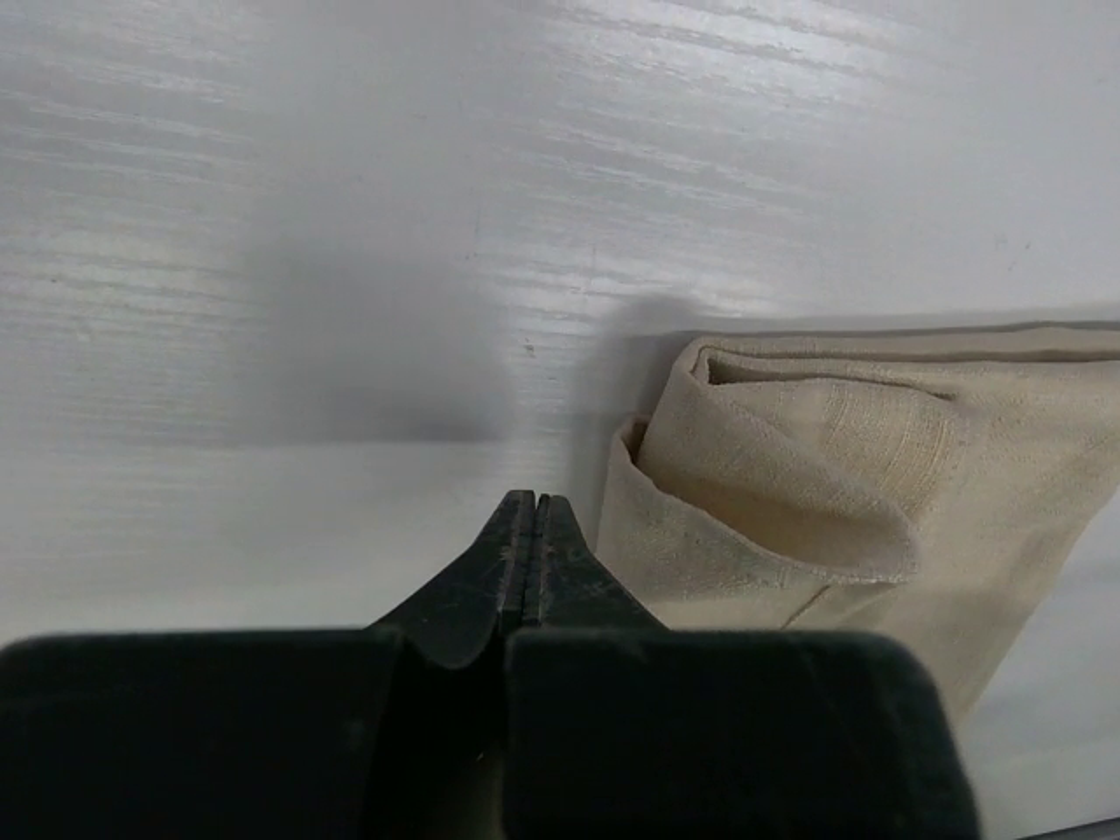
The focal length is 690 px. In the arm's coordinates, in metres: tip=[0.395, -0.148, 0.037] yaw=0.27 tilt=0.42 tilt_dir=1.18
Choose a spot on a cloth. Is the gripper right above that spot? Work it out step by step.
Cloth: pixel (900, 485)
Spot straight below the gripper: (518, 452)
Error right in the image ≈ 0.106 m
Error up in the image ≈ -0.023 m
Image right, in the arm's axes = (cos(yaw), sin(yaw)) = (cos(0.27), sin(0.27)) = (0.964, 0.267)
Image up, in the arm's axes = (-sin(yaw), cos(yaw)) = (-0.267, 0.964)
Move = error right × image right + error up × image up = 0.106 × (0.964, 0.267) + (-0.023) × (-0.267, 0.964) = (0.108, 0.006) m
Goal = tip + move = (0.395, -0.148) + (0.108, 0.006) = (0.503, -0.142) m
Length of the move = √(0.108² + 0.006²) = 0.108 m
Lined up (within 0.02 m)? 0.108 ≥ 0.02, so no
